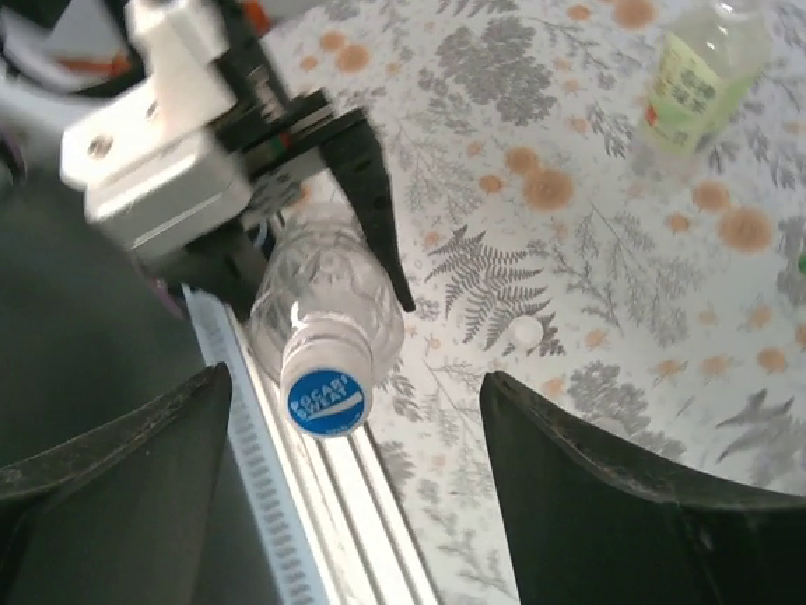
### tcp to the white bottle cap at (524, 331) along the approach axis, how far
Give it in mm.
229

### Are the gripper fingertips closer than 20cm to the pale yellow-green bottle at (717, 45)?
no

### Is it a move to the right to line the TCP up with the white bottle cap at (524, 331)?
yes

